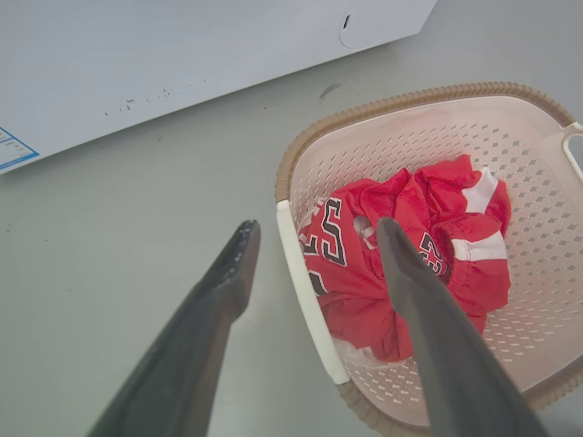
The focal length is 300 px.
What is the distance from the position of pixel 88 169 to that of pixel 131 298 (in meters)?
0.178

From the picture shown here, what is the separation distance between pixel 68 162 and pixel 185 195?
156 mm

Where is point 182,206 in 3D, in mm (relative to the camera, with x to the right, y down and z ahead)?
(-134, -16, 390)

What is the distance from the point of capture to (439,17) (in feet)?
1.631

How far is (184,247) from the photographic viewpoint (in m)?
0.375

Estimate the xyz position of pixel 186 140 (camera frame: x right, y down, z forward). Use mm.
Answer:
(-141, -106, 417)

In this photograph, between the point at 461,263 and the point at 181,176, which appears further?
the point at 181,176

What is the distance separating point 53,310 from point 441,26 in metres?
0.706

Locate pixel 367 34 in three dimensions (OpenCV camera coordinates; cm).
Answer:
(11.2, -27.3, 42.2)

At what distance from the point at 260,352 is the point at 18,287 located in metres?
0.284

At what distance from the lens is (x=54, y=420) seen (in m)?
0.316

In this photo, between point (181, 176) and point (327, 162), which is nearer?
point (327, 162)

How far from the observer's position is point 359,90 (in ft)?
1.481

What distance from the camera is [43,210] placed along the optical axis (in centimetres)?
38.8

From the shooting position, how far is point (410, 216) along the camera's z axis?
0.986ft

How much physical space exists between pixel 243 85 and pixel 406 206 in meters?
0.277

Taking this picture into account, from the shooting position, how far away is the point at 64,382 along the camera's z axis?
33.2 centimetres

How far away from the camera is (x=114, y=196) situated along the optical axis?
1.293ft

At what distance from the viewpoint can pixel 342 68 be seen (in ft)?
1.518

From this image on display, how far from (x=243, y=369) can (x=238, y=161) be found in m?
0.251
